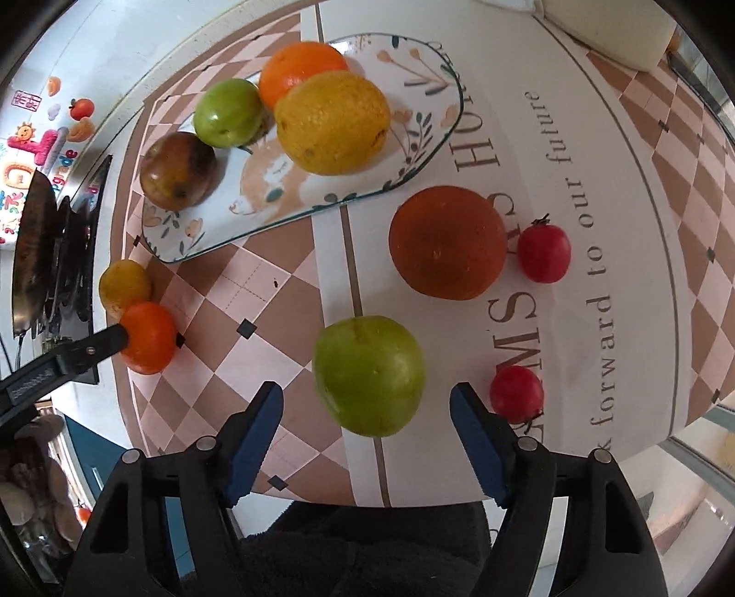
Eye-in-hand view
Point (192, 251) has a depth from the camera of 17.2 centimetres.
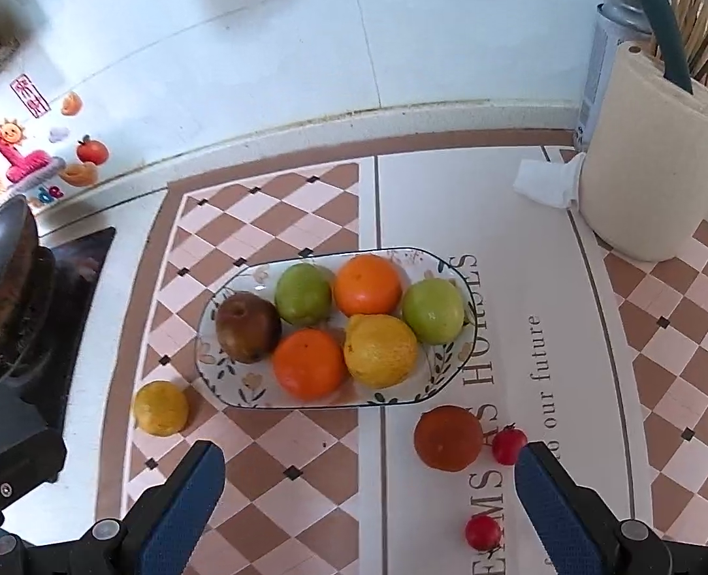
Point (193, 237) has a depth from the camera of 51.5 centimetres.
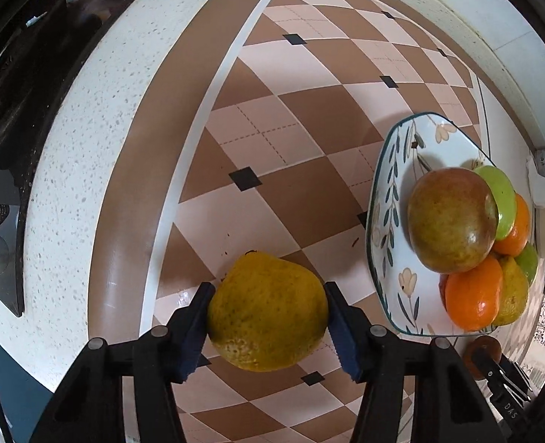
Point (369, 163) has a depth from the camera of 14.2 centimetres.
